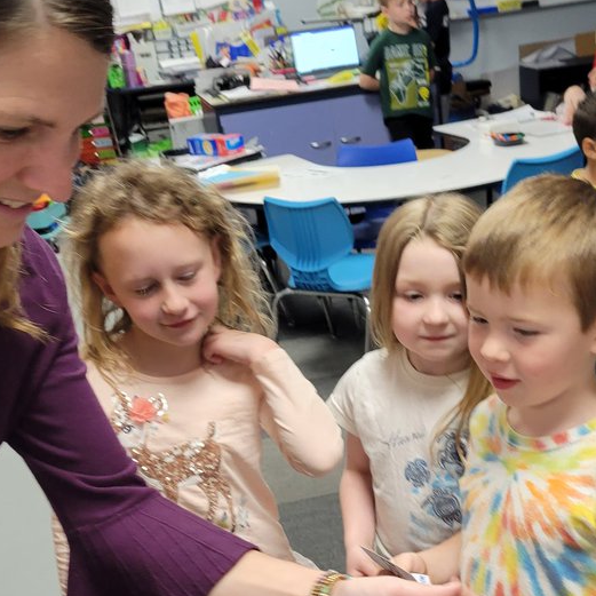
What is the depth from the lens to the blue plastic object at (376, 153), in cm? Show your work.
Opposite edges: (336, 157), (416, 151)
Physical size across the line of sight ~ 38.5 cm
Size in the image = sqrt((416 - 336)**2 + (157 - 151)**2) = 80 px
Focal length ~ 940 px
Distance from the camera = focal length * physical size / size in the image = 940 * 38.5 / 80 = 452.4 cm
